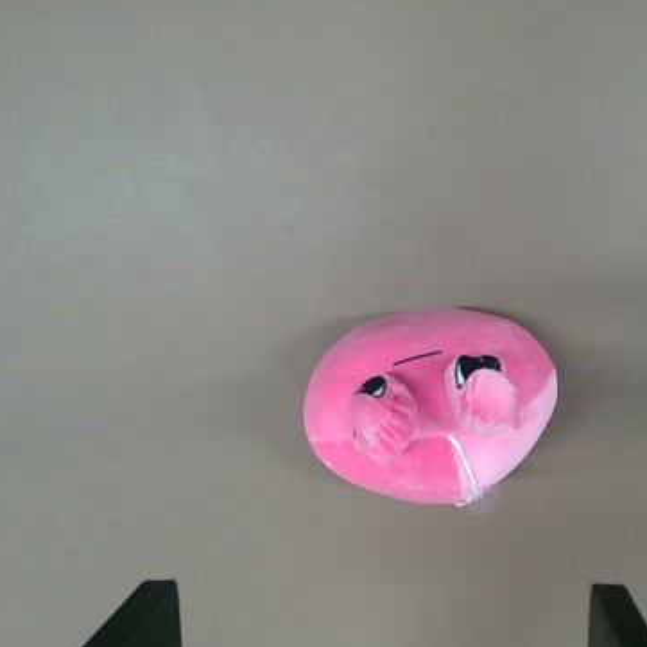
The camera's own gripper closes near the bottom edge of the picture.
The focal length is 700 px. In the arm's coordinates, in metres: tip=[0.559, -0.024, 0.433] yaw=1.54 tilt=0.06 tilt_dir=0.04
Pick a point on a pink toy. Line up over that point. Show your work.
Pink toy: at (429, 404)
Spot straight below the gripper: (410, 396)
Gap right in the picture ≈ 0.011 m
Gap up in the picture ≈ -0.008 m
Picture right, in the arm's axes = (cos(yaw), sin(yaw)) = (cos(1.54), sin(1.54)) = (0.031, 1.000)
Picture up, in the arm's axes = (-sin(yaw), cos(yaw)) = (-1.000, 0.031)
Move = gap right · picture right + gap up · picture up = 0.011 · (0.031, 1.000) + (-0.008) · (-1.000, 0.031) = (0.008, 0.011) m
Goal = tip + move = (0.559, -0.024) + (0.008, 0.011) = (0.567, -0.013) m
Length of the move = √(0.008² + 0.011²) = 0.014 m
Lined up to begin with (within 0.02 m)? 0.014 < 0.02, so yes
